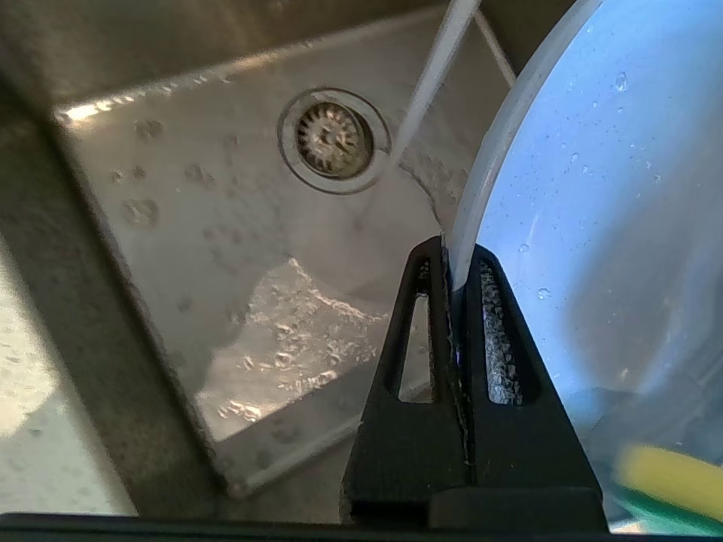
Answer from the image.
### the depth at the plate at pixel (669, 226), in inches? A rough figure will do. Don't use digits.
seven inches

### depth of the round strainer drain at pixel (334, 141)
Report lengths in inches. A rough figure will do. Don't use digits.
twenty-one inches

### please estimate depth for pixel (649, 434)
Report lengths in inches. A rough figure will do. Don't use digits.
eight inches

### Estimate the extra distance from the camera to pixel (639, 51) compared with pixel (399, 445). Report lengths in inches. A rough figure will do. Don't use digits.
two inches

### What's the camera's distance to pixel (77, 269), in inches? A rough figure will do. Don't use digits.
fourteen inches

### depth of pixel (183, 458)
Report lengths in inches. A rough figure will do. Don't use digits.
fifteen inches

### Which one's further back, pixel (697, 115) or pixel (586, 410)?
pixel (586, 410)

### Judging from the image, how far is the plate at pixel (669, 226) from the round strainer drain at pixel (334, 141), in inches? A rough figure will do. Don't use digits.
sixteen inches

